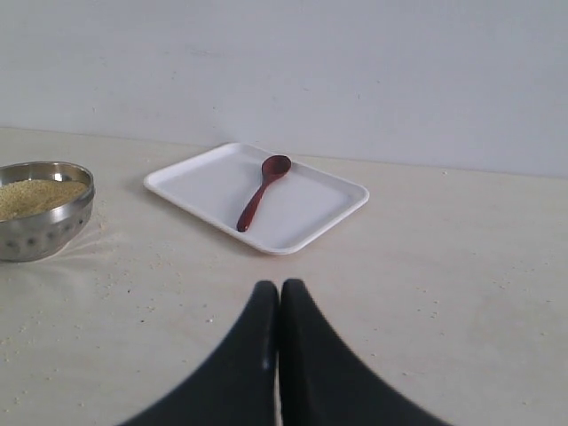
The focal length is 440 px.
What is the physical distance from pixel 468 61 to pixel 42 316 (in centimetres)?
56.0

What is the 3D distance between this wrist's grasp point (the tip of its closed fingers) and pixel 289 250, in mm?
336

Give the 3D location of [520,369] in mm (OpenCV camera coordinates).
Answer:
(184, 136, 342)

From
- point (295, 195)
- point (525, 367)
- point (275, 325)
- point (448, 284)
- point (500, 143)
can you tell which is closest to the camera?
point (275, 325)

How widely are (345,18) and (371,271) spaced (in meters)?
0.33

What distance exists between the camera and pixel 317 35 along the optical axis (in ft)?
1.94

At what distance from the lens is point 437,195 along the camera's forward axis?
22.95 inches

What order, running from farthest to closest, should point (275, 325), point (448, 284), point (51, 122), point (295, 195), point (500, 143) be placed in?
1. point (51, 122)
2. point (500, 143)
3. point (295, 195)
4. point (448, 284)
5. point (275, 325)

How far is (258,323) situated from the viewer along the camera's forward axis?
91mm

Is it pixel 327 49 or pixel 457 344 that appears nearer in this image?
pixel 457 344

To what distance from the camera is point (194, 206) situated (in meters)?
0.55

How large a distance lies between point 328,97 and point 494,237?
11.41 inches

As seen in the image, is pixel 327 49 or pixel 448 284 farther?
pixel 327 49

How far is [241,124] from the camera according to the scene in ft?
2.25

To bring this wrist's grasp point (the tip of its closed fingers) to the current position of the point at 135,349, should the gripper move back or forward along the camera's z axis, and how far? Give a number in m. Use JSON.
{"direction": "forward", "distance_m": 0.232}

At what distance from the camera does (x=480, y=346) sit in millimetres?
362

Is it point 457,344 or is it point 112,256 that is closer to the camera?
point 457,344

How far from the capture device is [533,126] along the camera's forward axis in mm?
600

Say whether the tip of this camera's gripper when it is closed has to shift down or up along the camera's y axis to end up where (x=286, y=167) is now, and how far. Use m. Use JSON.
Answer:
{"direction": "up", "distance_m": 0.071}

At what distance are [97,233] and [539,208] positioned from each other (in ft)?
1.76

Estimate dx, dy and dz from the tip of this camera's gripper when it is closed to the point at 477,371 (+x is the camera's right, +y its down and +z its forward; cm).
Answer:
(15.1, 10.4, 22.0)

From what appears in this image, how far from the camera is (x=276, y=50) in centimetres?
61.2

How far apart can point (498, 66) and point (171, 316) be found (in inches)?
19.56

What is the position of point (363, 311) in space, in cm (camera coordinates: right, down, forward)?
(7.3, 10.5, 39.4)

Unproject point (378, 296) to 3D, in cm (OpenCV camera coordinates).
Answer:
(9.0, 9.6, 41.0)

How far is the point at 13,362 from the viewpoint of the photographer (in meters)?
0.34

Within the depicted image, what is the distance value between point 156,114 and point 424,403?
1.859 feet
